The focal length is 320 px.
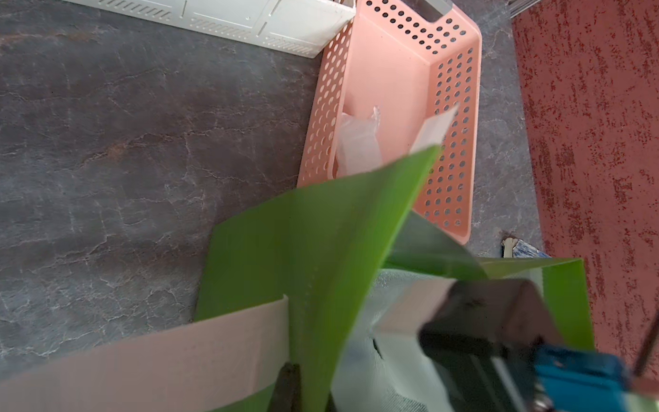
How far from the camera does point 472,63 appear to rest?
46.4cm

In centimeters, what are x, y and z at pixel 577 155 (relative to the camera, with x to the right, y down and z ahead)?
(48.3, -9.4, 67.5)

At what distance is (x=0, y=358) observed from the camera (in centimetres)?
21.6

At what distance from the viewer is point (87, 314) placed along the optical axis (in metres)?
0.25

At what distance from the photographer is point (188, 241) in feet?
0.98

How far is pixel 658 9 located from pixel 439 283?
76.2 centimetres

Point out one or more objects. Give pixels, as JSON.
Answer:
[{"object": "white strap", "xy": [95, 385]}, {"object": "delivery bag", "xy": [293, 250]}]

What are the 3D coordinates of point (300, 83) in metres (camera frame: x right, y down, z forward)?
(-0.037, -0.142, 0.390)

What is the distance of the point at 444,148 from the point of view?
0.46 metres

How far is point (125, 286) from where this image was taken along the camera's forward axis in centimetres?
26.5

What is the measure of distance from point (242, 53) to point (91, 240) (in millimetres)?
236

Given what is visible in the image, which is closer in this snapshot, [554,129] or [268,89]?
[268,89]

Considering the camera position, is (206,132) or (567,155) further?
(567,155)

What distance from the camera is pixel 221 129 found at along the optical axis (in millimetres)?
327

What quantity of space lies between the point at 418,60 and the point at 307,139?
25.8 cm

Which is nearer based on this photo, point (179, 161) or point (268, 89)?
point (179, 161)

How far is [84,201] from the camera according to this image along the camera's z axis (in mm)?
254

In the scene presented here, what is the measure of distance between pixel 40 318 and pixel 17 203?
0.282 ft
